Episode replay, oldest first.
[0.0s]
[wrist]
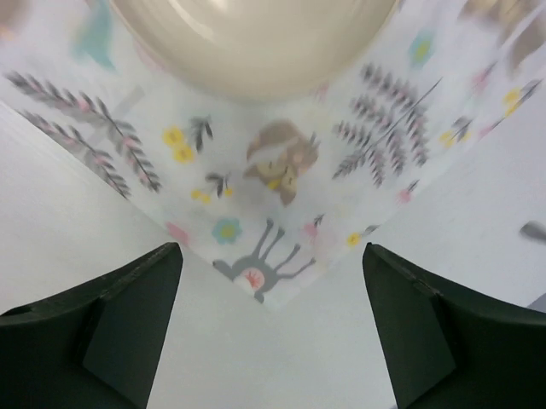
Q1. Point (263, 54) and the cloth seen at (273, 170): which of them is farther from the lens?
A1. The cloth seen at (273, 170) is further away.

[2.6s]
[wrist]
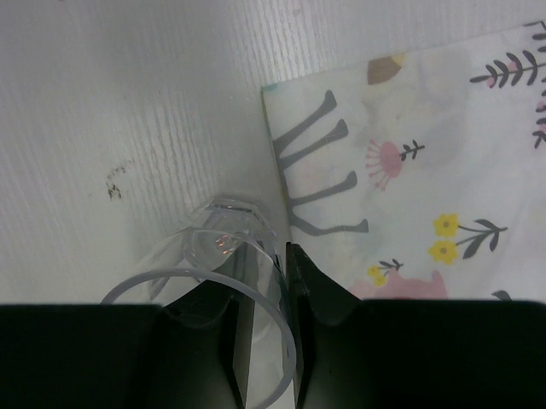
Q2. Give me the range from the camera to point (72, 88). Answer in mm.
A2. Point (72, 88) sits about 150 mm away.

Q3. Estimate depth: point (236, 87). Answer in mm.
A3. Around 153 mm.

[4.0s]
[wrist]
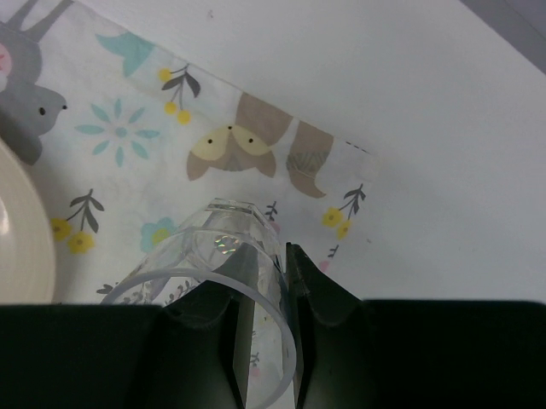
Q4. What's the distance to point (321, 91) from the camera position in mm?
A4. Approximately 210 mm.

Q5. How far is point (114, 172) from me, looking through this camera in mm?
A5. Roughly 196 mm from the viewpoint.

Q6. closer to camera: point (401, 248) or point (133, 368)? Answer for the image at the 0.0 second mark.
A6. Point (133, 368) is closer.

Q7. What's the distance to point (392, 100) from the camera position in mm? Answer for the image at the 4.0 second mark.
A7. Roughly 221 mm from the viewpoint.

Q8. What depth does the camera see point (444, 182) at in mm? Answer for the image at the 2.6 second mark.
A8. Maybe 168 mm.

